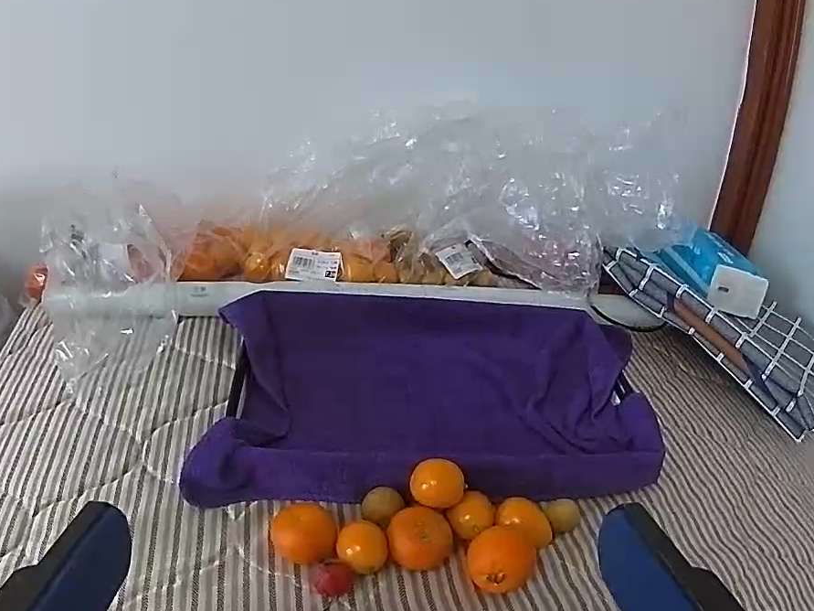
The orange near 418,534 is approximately 3.9 centimetres in width.
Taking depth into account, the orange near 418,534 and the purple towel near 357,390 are 16.6 centimetres apart.
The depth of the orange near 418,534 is 32.2 centimetres.
